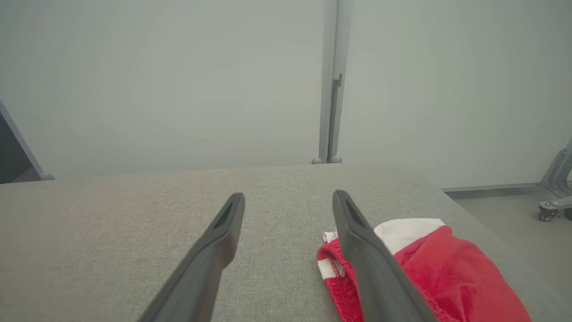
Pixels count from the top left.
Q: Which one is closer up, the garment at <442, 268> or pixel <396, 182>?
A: Should be the garment at <442, 268>.
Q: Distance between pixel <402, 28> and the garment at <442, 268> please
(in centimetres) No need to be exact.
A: Looks like 61 centimetres.
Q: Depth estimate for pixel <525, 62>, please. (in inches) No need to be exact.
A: It's 25 inches away.
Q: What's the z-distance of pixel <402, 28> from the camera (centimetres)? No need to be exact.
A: It's roughly 58 centimetres from the lens.
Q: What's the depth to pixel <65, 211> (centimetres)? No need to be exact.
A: Maybe 31 centimetres.
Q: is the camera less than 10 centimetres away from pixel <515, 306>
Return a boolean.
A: false
